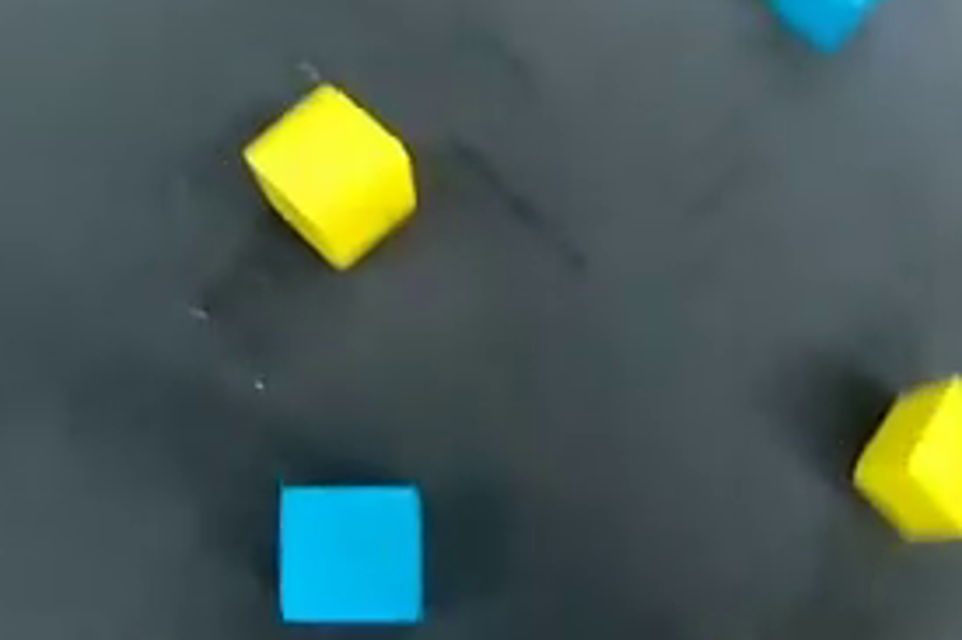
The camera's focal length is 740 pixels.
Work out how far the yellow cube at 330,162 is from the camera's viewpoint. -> 17.5 cm
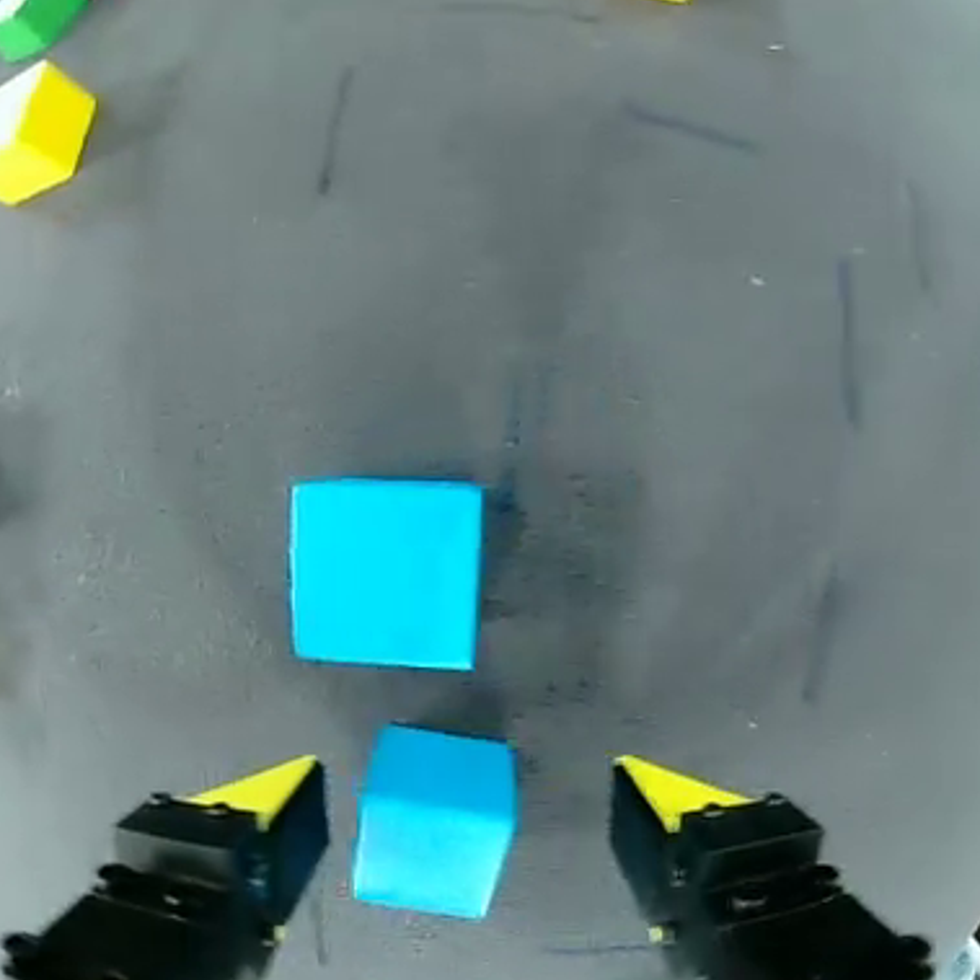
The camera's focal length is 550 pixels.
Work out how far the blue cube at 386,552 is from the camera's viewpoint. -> 8.3 cm
